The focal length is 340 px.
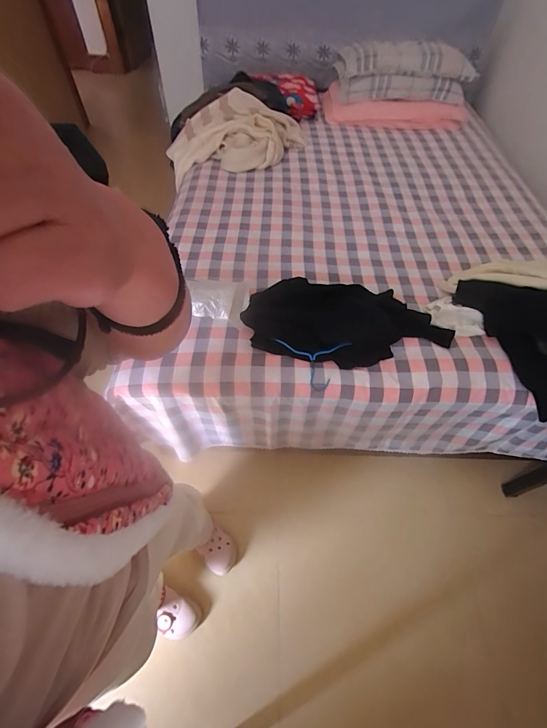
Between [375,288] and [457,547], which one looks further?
[457,547]

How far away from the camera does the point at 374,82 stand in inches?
66.48

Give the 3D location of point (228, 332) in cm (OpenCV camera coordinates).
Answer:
(-12.1, -8.4, 92.3)

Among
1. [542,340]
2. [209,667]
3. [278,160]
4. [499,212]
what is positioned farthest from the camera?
[278,160]

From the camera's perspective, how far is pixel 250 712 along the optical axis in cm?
95.6

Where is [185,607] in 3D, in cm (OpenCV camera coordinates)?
(-26.3, 72.8, 102.1)

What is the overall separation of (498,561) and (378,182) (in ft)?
5.104

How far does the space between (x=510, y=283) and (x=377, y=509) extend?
94.7cm

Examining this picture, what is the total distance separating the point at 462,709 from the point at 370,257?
1421 millimetres

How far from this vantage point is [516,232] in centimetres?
128.9

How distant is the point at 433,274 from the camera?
114.8cm

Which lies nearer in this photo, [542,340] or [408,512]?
[542,340]

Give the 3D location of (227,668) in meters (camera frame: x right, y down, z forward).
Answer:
(-0.135, 0.902, 1.013)

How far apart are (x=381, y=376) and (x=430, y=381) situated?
0.123 metres

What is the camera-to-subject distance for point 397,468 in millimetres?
1433

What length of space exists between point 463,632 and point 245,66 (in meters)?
2.828

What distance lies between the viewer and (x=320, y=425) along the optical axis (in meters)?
1.033

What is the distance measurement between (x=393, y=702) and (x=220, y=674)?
0.541 m

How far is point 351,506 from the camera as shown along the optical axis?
4.564 feet

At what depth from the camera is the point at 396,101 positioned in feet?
5.455

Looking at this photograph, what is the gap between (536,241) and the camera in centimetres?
125.2

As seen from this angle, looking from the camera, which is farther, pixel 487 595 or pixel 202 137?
pixel 202 137

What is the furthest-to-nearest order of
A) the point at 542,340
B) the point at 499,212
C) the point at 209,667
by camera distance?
1. the point at 499,212
2. the point at 209,667
3. the point at 542,340
